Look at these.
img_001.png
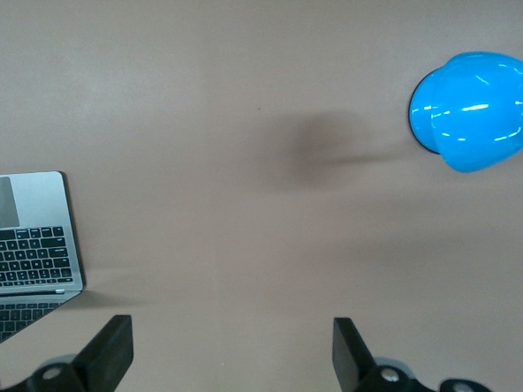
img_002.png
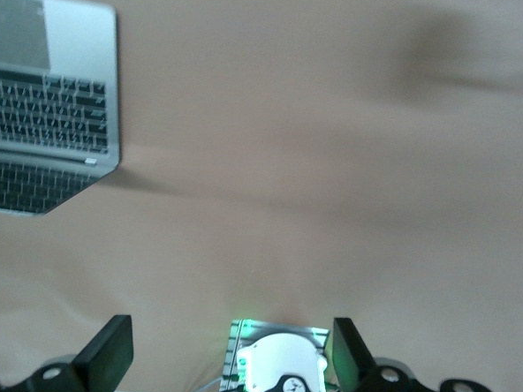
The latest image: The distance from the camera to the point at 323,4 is 42.8 cm.
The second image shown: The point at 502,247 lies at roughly 59.7 cm from the camera.
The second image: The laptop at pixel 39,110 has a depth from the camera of 46.8 cm.
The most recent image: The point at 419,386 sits 10.7 cm from the camera.
